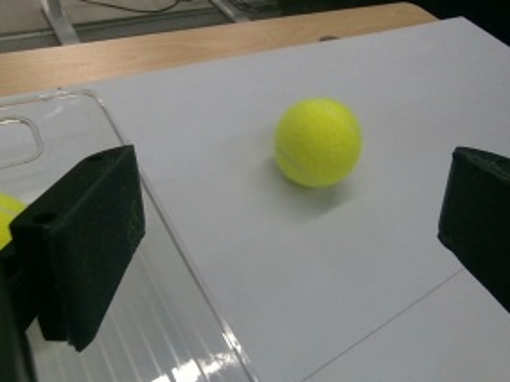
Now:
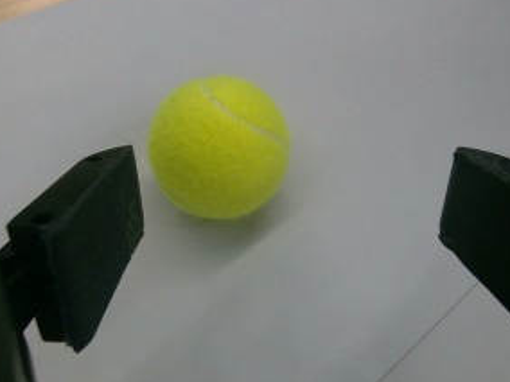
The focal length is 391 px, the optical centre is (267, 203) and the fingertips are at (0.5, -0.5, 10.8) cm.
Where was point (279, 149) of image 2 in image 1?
[357, 139]
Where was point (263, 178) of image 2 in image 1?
[344, 157]
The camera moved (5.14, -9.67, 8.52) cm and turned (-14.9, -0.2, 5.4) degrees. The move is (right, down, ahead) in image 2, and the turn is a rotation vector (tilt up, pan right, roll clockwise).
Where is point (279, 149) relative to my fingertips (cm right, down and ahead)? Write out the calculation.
Match in image 1: (357, 139)
Lens distortion: small
Without the rotation = (357, 139) rotated by (14.9, 0.2, -5.4) degrees = (354, 18)
Shift in y = 18 - 149 = -131 px
Pixels from centre = 18 - 203 = -185 px
Depth = (focal length × move down - pixels from centre × move ahead) / shift = (391 × (-9.67) - (-185) × 8.52) / (-131) = (-3780.97 - (-1576.2)) / (-131) = -2204.77 / (-131) = 16.8 cm
Right of the camera = (x - centre x) × depth / focal length = (279 - 267) × 16.8 / 391 = 0.5 cm
Down from the camera = (y - centre y) × depth / focal length = (149 - 203) × 16.8 / 391 = -2.3 cm
Offset = (right, down, depth) - fingertips = (0.5, -2.3, 16.8) - (0.5, -0.5, 10.8) = (0.0, -1.8, 6.0) cm
Between the fingers? no
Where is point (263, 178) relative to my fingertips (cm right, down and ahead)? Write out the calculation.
Match in image 1: (344, 157)
Lens distortion: small
Without the rotation = (344, 157) rotated by (14.9, 0.2, -5.4) degrees = (341, 40)
Shift in y = 40 - 178 = -138 px
Pixels from centre = 40 - 203 = -163 px
Depth = (focal length × move down - pixels from centre × move ahead) / shift = (391 × (-9.67) - (-163) × 8.52) / (-138) = (-3780.97 - (-1388.76)) / (-138) = -2392.21 / (-138) = 17.3 cm
Right of the camera = (x - centre x) × depth / focal length = (263 - 267) × 17.3 / 391 = -0.2 cm
Down from the camera = (y - centre y) × depth / focal length = (178 - 203) × 17.3 / 391 = -1.1 cm
Offset = (right, down, depth) - fingertips = (-0.2, -1.1, 17.3) - (0.5, -0.5, 10.8) = (-0.7, -0.6, 6.5) cm
Between the fingers? no
